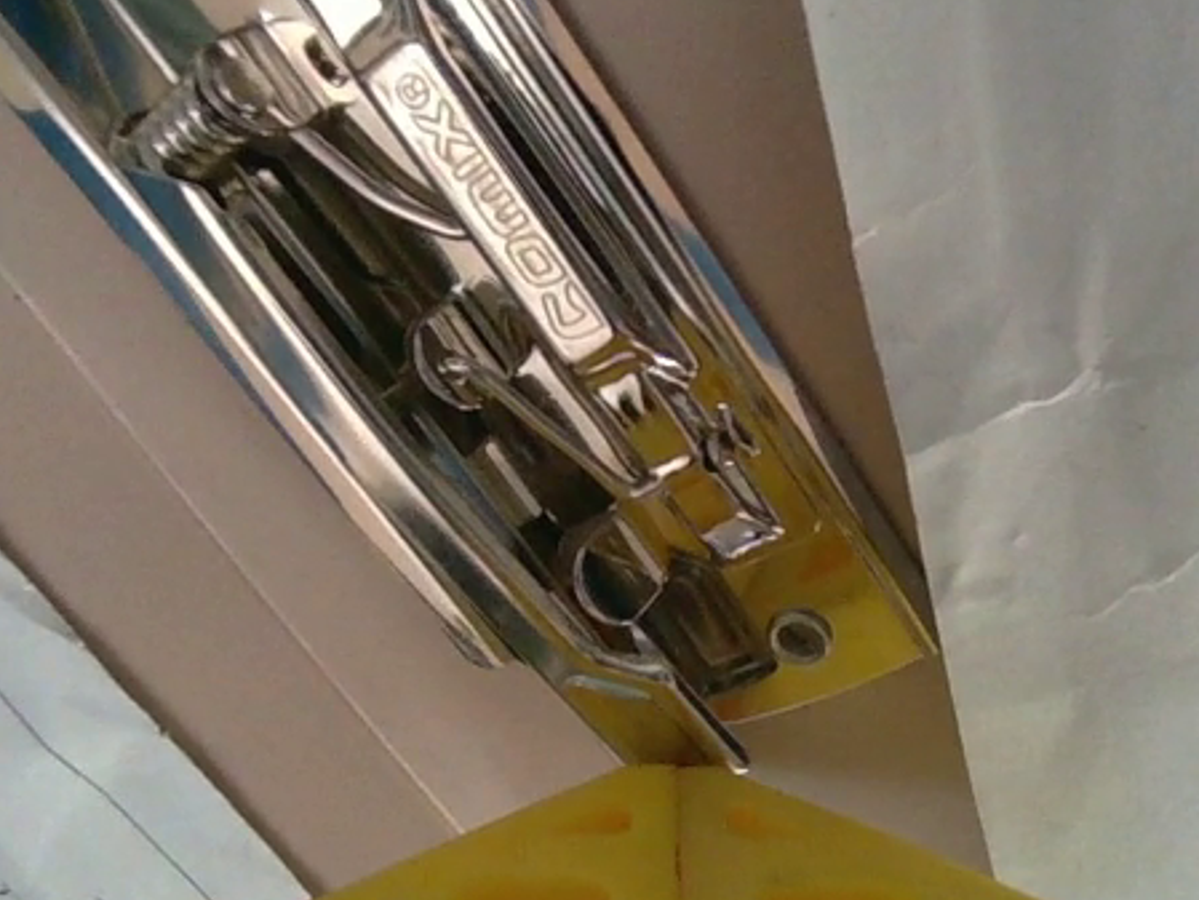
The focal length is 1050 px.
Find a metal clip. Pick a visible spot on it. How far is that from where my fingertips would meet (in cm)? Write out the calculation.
Where the fingertips would meet: pixel (685, 818), depth ~ 9.4 cm
Metal clip: pixel (321, 94), depth ~ 7.8 cm
Forward = object depth - fingertip depth = 7.8 - 9.4 = -1.6 cm
Right of the fingertips ~ -2.7 cm
Down from the fingertips ~ -6.0 cm
Straight-line distance = sqrt(forward**2 + right**2 + down**2) = sqrt((-1.6)**2 + (-2.7)**2 + (-6.0)**2) = 6.8 cm
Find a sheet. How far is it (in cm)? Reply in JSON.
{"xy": [1170, 68], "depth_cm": 6.6}
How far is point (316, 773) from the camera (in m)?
0.109
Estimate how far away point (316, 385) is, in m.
0.084
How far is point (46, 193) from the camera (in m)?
0.086
